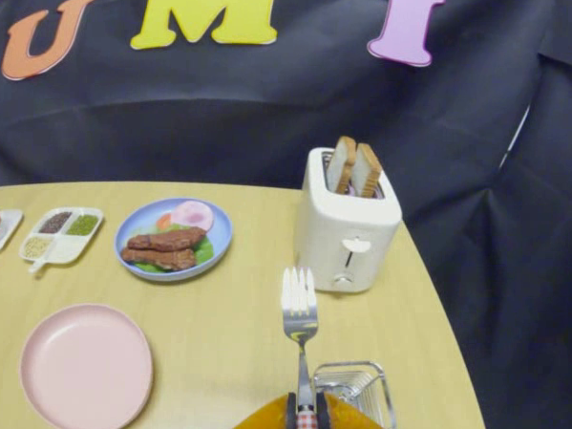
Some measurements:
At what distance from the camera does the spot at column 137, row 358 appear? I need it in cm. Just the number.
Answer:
31.6
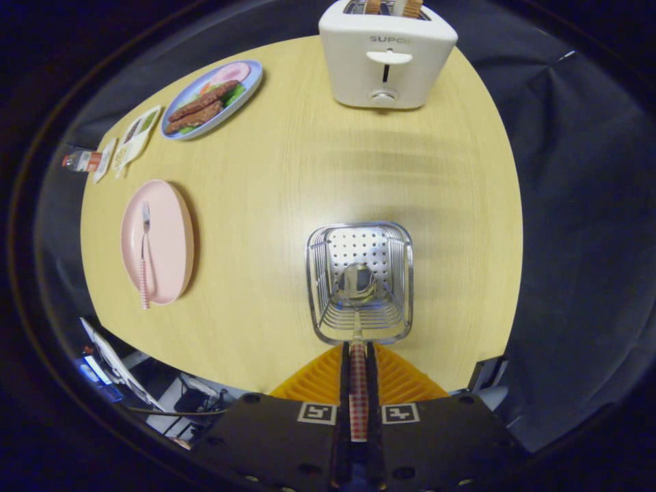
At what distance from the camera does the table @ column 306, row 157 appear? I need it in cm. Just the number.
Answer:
25.6
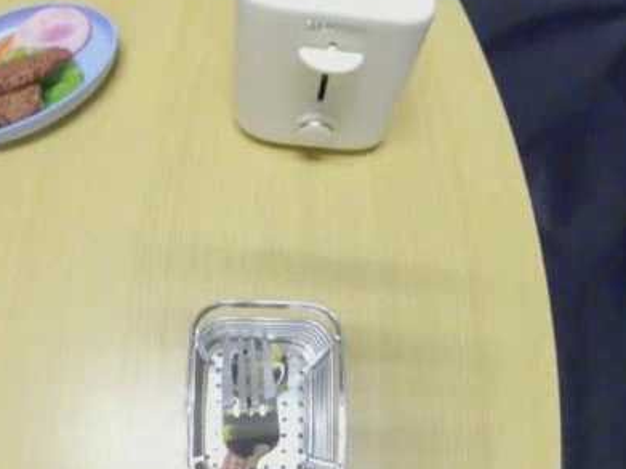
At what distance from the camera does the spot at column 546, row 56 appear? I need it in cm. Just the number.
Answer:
78.3
